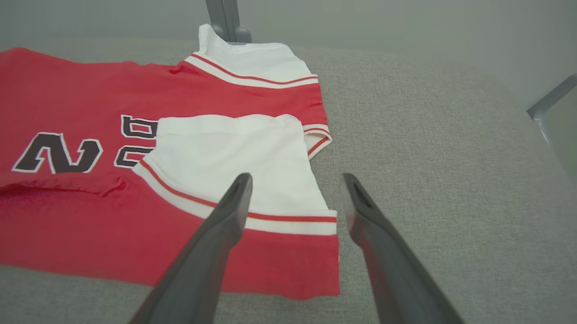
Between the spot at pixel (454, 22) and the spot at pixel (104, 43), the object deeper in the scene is the spot at pixel (454, 22).
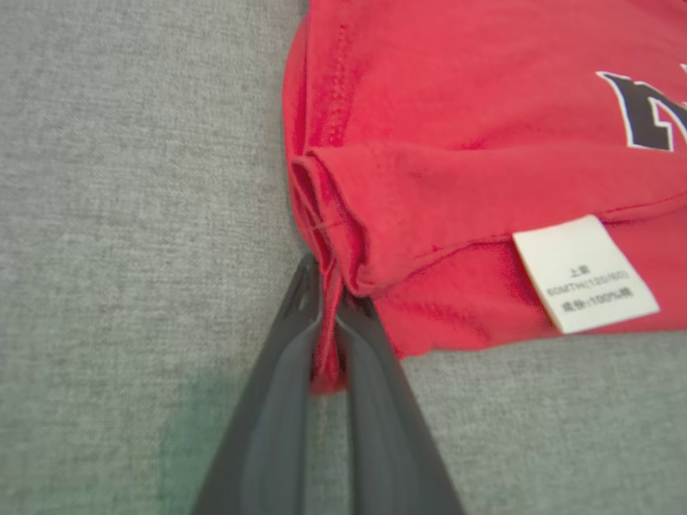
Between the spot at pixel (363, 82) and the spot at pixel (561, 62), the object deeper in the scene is the spot at pixel (561, 62).
